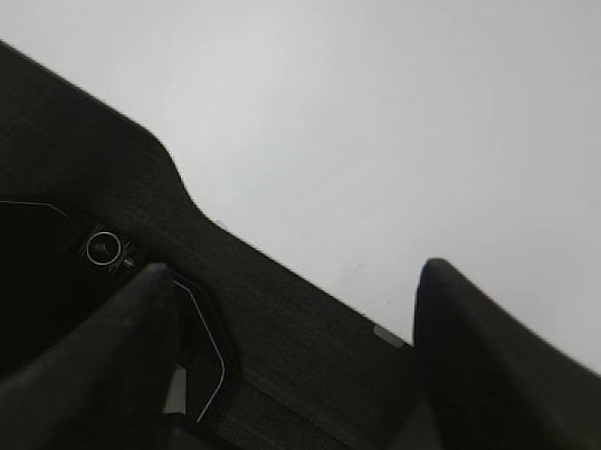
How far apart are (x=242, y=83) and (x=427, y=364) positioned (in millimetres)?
223

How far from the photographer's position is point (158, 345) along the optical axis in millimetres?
105

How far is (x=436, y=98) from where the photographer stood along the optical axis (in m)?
0.30

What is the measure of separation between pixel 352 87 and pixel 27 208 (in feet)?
2.37

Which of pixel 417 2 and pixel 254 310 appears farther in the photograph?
pixel 254 310

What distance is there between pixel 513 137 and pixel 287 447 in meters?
0.80

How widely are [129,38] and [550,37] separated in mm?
239

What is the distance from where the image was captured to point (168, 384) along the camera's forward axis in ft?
0.38

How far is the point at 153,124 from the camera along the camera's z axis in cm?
29.7

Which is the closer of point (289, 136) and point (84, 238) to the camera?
point (289, 136)

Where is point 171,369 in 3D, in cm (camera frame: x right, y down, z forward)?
(-2.7, 3.0, 11.7)

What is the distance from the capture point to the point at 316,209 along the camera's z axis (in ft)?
0.97

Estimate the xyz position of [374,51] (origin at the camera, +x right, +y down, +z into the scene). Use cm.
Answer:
(4.2, -9.8, 30.6)

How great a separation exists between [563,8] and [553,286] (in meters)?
0.16

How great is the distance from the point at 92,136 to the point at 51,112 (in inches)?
3.44

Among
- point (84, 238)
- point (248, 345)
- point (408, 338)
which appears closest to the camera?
point (408, 338)

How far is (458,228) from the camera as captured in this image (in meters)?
0.30

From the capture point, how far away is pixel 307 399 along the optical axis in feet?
3.20

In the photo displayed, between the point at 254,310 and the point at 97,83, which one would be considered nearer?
the point at 97,83

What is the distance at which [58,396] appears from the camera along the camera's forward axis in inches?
2.90

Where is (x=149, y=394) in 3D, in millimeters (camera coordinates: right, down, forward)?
(-27, 31, 102)

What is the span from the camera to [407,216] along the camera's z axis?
0.30m

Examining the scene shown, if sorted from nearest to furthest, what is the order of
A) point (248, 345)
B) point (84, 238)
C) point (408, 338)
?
point (408, 338)
point (84, 238)
point (248, 345)
